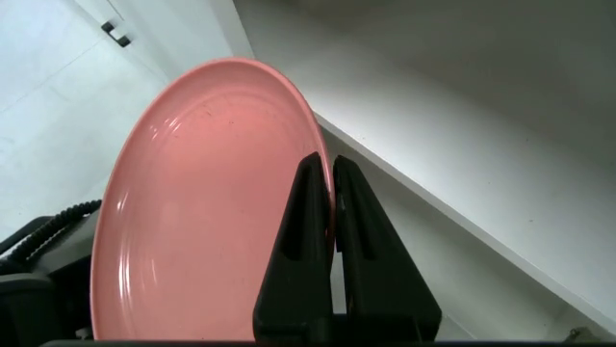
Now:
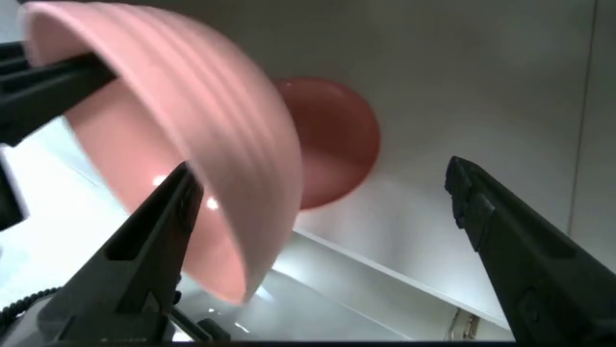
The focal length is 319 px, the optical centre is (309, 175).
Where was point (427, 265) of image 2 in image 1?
[596, 265]
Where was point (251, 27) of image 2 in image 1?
out of view
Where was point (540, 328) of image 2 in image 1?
on the gripper
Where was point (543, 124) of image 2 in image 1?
out of view
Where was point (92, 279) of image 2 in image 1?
on the gripper
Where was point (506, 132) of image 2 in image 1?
out of view
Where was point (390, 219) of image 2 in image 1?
[546, 189]
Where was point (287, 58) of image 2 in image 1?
out of view
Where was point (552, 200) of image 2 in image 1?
out of view
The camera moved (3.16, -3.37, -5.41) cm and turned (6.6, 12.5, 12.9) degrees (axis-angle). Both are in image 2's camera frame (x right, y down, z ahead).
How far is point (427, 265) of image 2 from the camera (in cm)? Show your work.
Match in image 1: (596, 265)
Lens distortion: small
Corrected for the turn = (596, 265) rotated by (-6.6, -12.5, -12.9) degrees = (509, 237)
Shift in x = 509 - 427 = 82 px
Pixels from centre = 509 - 309 = 200 px
Depth = (focal length * move right - pixels from centre * move ahead) / shift = (319 * 3.16 - 200 * (-5.41)) / 82 = (1008.04 - (-1082)) / 82 = 2090.04 / 82 = 25.5 cm
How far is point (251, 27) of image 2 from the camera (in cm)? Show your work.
Match in image 1: out of view, so can't triangulate
Depth by eye ~ 42.8 cm
